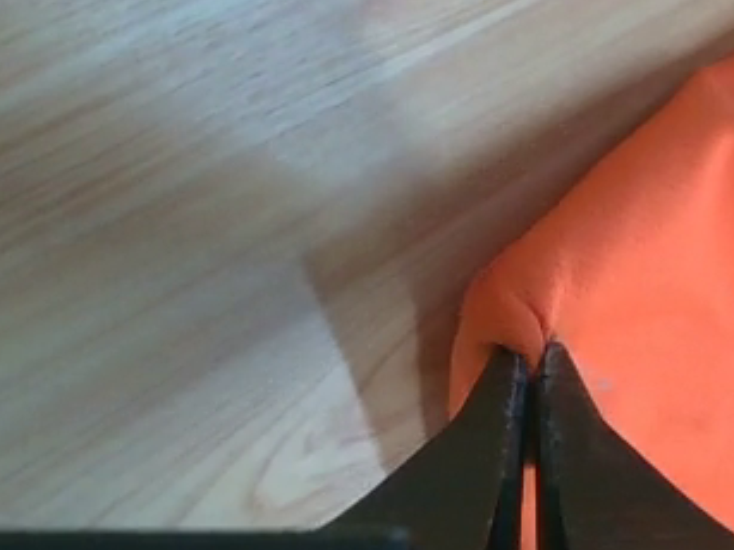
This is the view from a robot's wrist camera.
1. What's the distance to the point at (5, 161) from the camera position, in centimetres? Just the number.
11.7
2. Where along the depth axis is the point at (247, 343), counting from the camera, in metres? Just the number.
0.147
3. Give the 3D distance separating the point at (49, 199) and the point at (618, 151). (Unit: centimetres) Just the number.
9.7
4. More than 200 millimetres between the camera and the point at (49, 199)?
No.
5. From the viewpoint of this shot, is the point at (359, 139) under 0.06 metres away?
No.
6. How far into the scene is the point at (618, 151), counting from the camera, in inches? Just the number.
6.6
